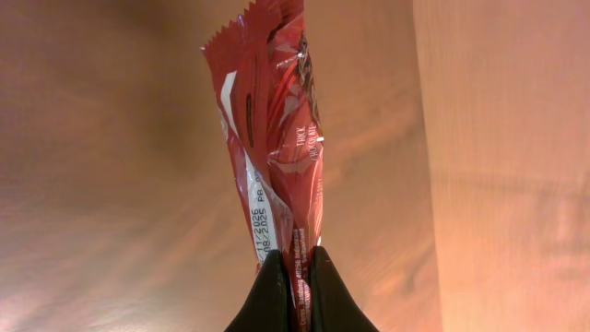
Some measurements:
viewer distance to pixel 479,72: 38 cm
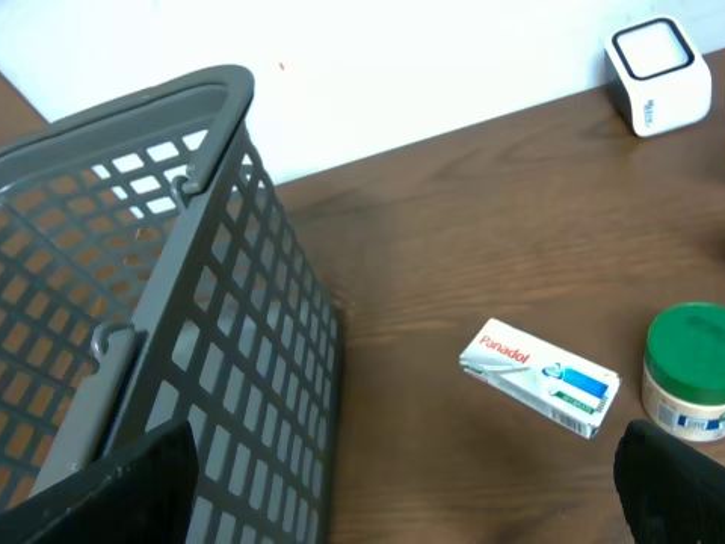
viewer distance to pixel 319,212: 69 cm
